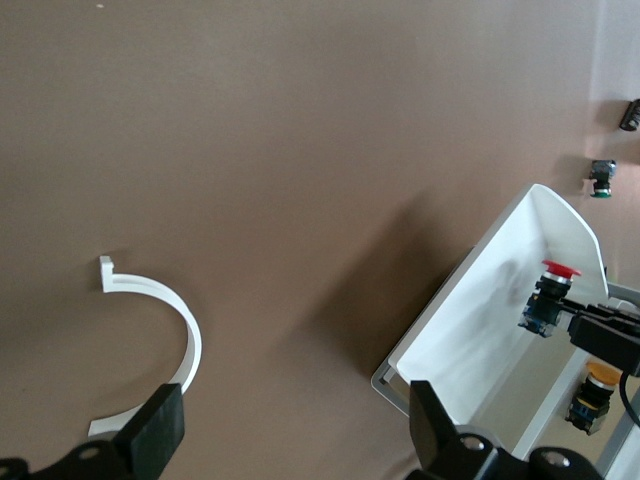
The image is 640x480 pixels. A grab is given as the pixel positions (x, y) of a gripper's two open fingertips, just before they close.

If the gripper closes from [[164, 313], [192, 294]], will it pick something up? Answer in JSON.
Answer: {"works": true}

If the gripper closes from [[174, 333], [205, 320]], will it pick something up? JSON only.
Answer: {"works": true}

